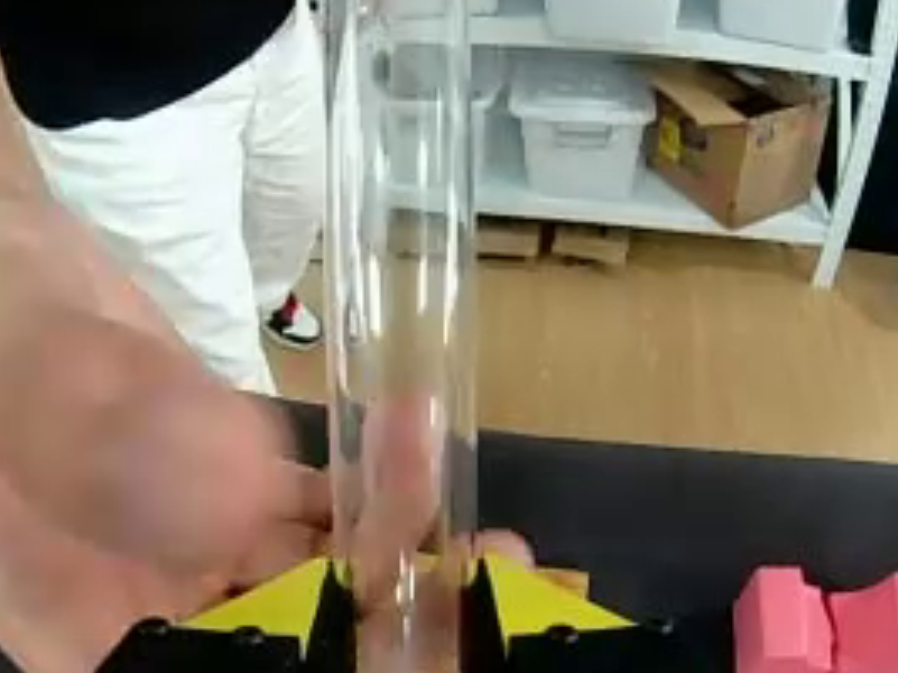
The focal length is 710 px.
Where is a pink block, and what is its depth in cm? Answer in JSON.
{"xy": [781, 624], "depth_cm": 23.5}
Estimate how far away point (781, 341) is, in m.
1.402
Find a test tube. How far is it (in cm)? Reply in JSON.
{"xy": [398, 247], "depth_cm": 9.6}
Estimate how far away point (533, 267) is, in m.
1.652
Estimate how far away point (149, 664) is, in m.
0.071
